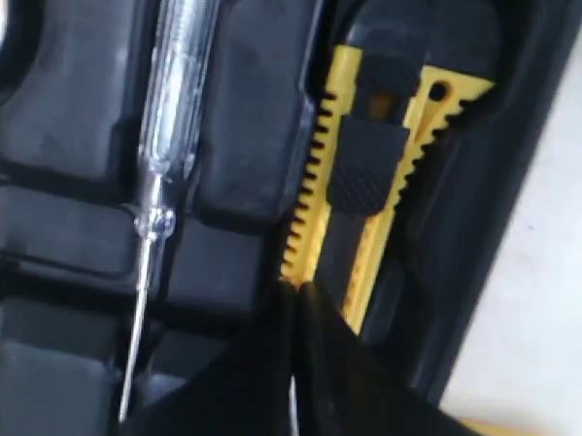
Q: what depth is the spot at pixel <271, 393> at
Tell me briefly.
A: It's roughly 6.9 cm from the lens.
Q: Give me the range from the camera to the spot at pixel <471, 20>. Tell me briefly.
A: The camera is 10.8 cm from the spot at pixel <471, 20>.
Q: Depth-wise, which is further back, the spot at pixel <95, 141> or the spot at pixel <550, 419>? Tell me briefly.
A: The spot at pixel <550, 419> is farther.
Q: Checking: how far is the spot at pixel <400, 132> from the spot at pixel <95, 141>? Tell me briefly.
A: I get 7.2 cm.
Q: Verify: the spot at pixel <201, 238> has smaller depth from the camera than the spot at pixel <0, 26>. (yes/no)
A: no
